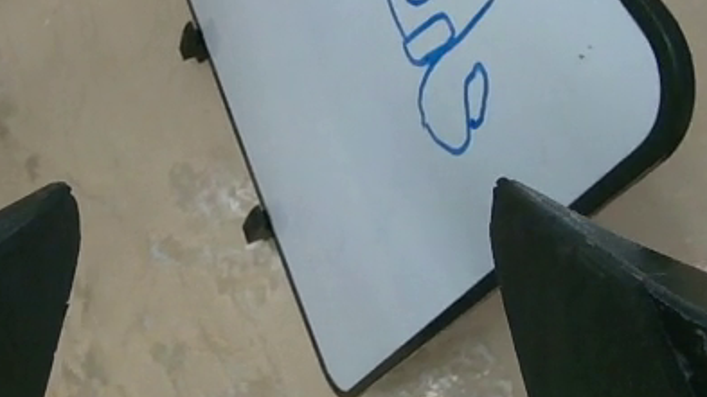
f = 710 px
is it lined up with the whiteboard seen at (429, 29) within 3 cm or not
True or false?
false
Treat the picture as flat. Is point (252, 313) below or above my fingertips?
below
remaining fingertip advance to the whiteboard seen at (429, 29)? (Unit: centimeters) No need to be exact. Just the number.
9
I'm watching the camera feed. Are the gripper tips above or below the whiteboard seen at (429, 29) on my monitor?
below
